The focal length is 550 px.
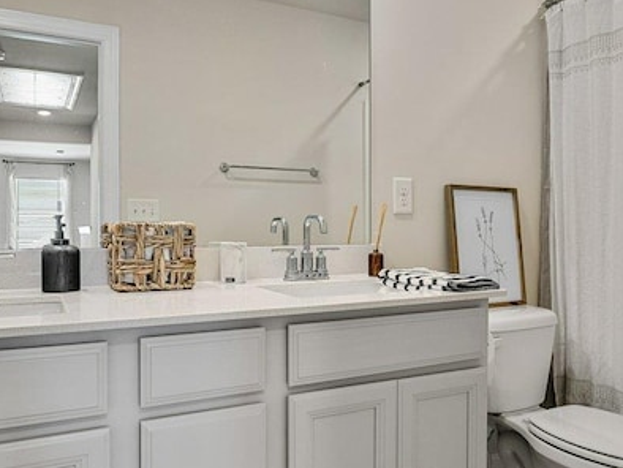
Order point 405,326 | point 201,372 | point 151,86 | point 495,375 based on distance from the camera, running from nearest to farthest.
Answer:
point 201,372, point 405,326, point 151,86, point 495,375

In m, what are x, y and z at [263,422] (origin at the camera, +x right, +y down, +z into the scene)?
(-0.11, 0.41, 1.19)

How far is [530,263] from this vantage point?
2372 mm

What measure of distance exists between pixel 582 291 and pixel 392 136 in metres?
0.98

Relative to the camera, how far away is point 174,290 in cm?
147

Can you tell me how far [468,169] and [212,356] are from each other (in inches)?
56.4

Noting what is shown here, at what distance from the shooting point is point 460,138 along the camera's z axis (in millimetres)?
2163

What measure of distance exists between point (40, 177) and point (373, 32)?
1.21m

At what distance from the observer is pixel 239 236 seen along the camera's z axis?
174 centimetres

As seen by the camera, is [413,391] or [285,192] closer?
[413,391]

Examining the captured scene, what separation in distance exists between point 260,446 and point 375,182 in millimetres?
1056

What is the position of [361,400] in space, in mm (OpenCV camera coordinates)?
(115, 391, 1298)

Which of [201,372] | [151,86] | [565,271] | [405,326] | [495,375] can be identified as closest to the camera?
[201,372]

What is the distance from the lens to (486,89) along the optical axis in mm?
2228

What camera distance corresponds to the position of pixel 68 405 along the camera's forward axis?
1003 mm

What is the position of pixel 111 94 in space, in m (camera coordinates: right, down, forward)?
(-0.57, -0.40, 1.56)

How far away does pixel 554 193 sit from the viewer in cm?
230

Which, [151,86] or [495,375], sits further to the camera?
[495,375]

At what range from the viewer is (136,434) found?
1.08 m

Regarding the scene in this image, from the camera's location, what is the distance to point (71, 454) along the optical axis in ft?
3.30

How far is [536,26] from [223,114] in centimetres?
149

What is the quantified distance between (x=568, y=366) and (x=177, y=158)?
1734 millimetres

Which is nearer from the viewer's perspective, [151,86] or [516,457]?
[151,86]
